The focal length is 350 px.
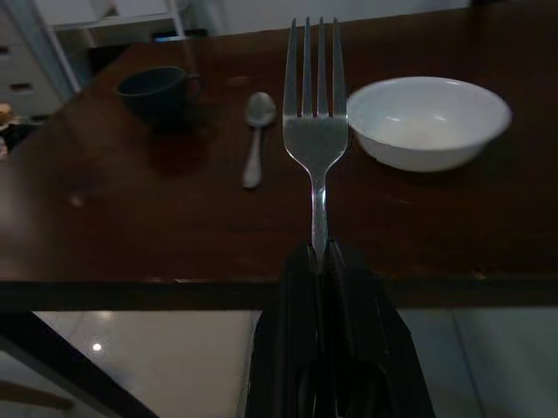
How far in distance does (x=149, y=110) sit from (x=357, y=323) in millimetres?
441

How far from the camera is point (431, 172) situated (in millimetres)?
335

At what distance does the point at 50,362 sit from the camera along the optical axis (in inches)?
18.30

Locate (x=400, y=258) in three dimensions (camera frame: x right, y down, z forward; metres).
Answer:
(0.091, 0.043, 0.271)

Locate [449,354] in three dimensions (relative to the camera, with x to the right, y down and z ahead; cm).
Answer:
(47.9, 43.5, 100.8)

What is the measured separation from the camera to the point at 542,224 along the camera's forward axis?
280mm

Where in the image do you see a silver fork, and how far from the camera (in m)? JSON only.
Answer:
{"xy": [316, 131], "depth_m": 0.132}

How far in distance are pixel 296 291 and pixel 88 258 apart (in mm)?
292

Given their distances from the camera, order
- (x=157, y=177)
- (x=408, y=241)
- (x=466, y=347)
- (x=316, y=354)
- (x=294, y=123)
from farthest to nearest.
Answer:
(x=466, y=347), (x=157, y=177), (x=408, y=241), (x=294, y=123), (x=316, y=354)

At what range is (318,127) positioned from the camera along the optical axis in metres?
0.132

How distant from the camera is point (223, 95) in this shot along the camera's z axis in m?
0.531

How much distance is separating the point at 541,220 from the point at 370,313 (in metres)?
0.283

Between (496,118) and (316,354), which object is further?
(496,118)

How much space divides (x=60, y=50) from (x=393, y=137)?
5.701 ft

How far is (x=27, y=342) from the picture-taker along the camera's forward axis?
0.430 meters

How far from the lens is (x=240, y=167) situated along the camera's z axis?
38.8cm

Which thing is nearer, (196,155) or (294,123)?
(294,123)

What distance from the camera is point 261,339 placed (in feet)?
0.233
